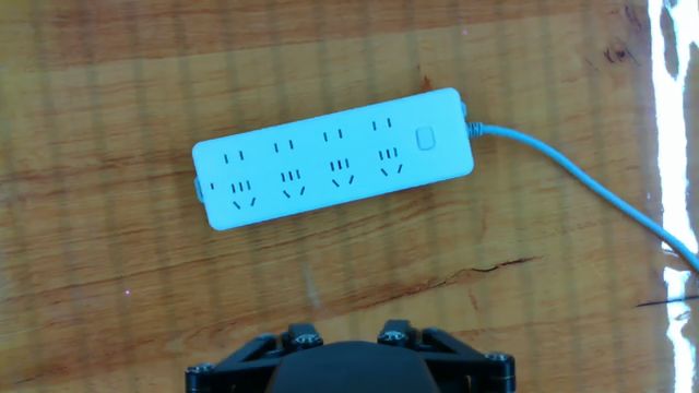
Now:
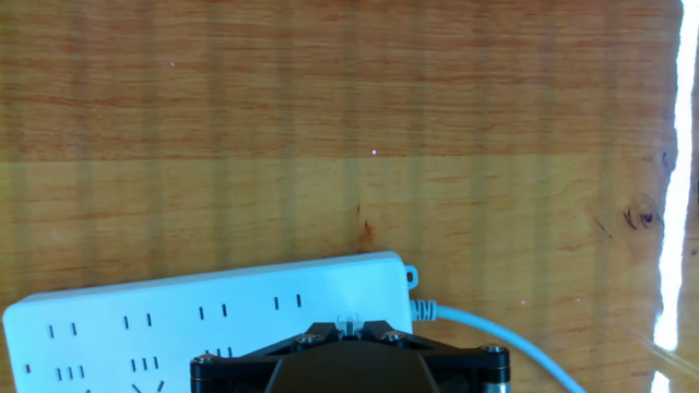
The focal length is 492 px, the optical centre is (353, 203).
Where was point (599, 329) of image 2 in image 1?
[598, 137]
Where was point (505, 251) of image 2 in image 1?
[524, 87]
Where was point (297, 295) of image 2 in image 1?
[388, 118]
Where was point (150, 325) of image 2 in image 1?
[292, 148]
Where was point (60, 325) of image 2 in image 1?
[232, 154]
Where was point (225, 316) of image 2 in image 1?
[341, 137]
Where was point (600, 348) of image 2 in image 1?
[601, 151]
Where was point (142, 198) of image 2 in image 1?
[270, 73]
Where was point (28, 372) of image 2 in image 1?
[213, 189]
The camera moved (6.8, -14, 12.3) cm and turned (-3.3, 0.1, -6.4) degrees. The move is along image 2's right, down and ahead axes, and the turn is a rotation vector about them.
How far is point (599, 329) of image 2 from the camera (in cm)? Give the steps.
In image 1: (598, 137)
Lens distortion: small
Corrected for the turn = (598, 137) rotated by (3.3, -0.1, 6.4) degrees = (606, 136)
Disparity in y = 136 - 329 = -193 px
Pixels from centre = 136 - 203 = -67 px
Depth = (focal length * move down - pixels from centre * move ahead) / disparity = (492 * (-14) - (-67) * 12.3) / (-193) = (-6888 - (-824.1)) / (-193) = -6063.9 / (-193) = 31.4 cm
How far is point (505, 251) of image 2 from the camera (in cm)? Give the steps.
In image 1: (524, 87)
Lens distortion: small
Corrected for the turn = (524, 87) rotated by (3.3, -0.1, 6.4) degrees = (539, 77)
Disparity in y = 77 - 251 = -174 px
Pixels from centre = 77 - 203 = -126 px
Depth = (focal length * move down - pixels from centre * move ahead) / disparity = (492 * (-14) - (-126) * 12.3) / (-174) = (-6888 - (-1549.8)) / (-174) = -5338.2 / (-174) = 30.7 cm
